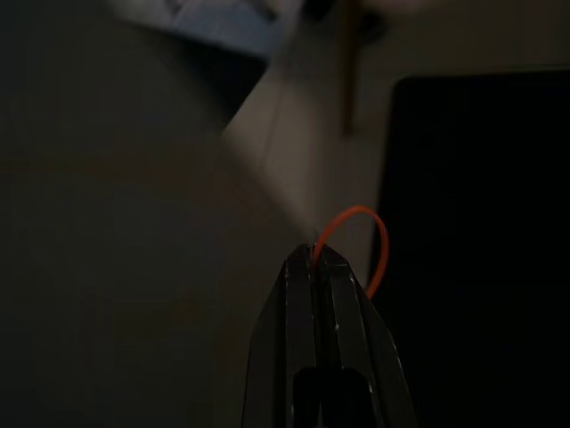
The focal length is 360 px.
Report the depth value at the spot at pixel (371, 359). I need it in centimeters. 6.8 centimetres.
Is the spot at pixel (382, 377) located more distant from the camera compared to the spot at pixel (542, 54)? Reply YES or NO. NO.
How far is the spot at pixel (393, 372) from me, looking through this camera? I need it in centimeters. 6.6 centimetres.
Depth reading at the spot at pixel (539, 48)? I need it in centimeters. 82.3 centimetres.
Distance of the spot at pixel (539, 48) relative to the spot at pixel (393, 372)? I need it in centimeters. 102.9 centimetres.
